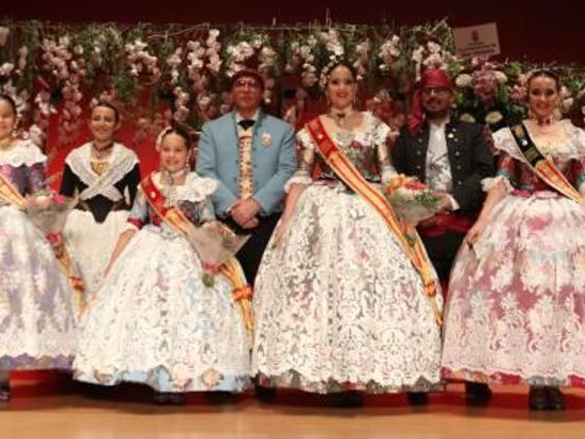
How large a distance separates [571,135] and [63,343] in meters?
2.46

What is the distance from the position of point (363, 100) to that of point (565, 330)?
2.17 metres

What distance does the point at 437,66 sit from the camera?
6.35 meters

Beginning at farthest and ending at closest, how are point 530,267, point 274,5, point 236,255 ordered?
point 274,5 → point 236,255 → point 530,267

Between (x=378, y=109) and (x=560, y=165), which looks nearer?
(x=560, y=165)

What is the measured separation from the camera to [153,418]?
494 centimetres

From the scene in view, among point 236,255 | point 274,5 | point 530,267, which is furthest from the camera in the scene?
point 274,5

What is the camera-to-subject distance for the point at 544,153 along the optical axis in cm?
534

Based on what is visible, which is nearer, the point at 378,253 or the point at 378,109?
the point at 378,253

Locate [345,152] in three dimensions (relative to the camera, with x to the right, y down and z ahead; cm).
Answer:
(24, -30, 545)

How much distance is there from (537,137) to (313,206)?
3.44 ft

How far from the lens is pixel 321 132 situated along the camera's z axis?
5510 mm

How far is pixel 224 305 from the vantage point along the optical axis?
539 cm

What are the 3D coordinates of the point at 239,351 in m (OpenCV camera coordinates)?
(-0.23, 0.58, 5.33)

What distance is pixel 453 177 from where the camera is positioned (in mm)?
5719

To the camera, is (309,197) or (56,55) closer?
(309,197)

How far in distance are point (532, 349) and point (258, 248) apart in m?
1.59

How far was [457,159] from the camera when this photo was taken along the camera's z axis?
5.71 metres

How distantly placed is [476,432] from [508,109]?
7.42 ft

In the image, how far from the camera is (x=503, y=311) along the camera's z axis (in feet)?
16.5

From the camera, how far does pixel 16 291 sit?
538 cm

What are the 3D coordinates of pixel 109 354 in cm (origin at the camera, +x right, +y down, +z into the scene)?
(-78, 58, 520)

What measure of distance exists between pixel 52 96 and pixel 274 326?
2.30 meters
